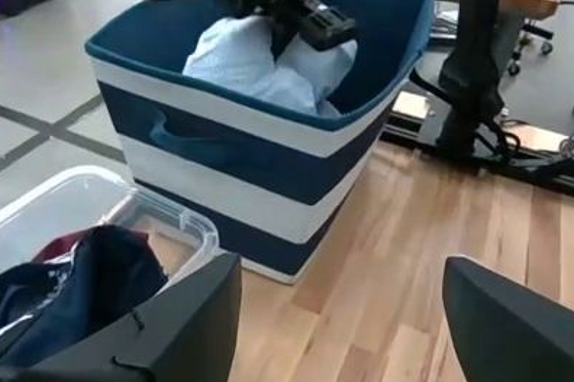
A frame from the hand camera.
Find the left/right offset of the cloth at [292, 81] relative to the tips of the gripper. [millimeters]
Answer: 20 millimeters left
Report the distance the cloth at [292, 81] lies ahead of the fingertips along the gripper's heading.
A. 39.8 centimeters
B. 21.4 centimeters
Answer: A
